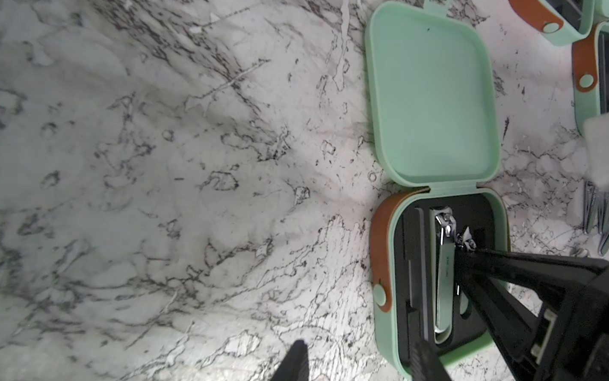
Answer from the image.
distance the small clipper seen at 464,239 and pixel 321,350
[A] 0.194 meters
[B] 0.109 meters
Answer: [B]
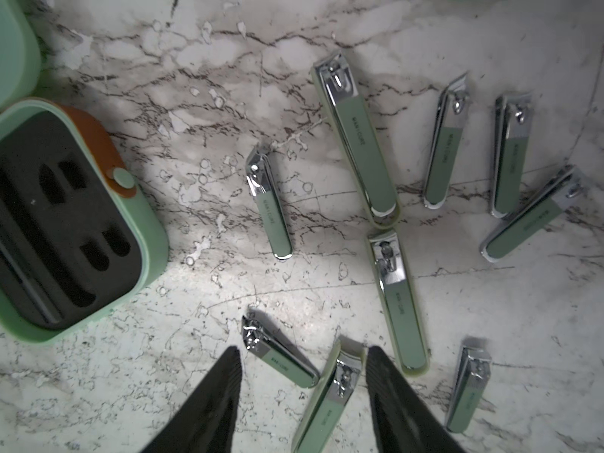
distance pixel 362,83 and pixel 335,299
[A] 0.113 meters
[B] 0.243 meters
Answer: [A]
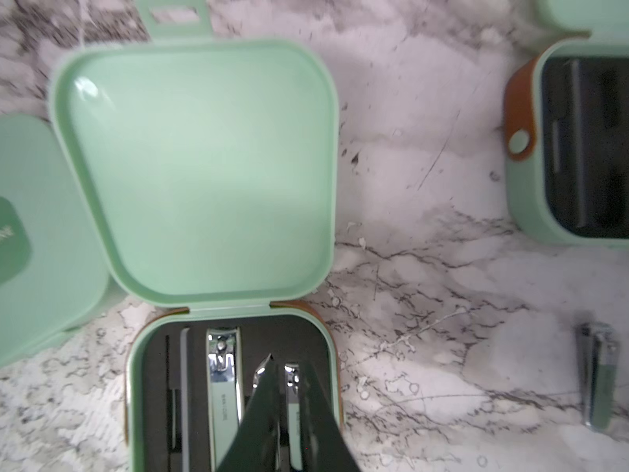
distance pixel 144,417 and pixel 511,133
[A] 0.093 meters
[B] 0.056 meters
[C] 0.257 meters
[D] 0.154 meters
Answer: [C]
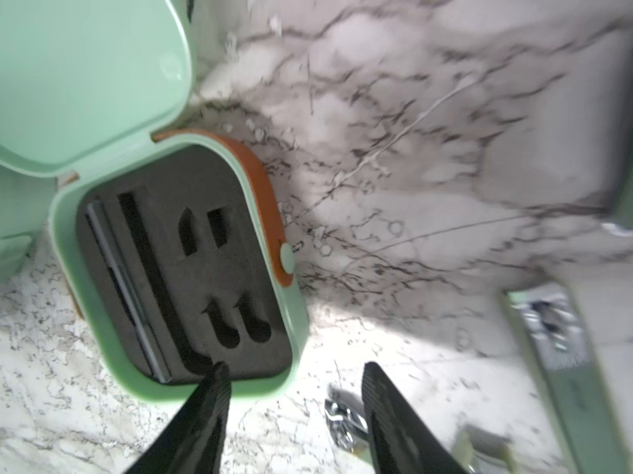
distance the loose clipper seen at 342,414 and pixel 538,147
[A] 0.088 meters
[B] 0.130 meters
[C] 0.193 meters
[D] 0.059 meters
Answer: [B]
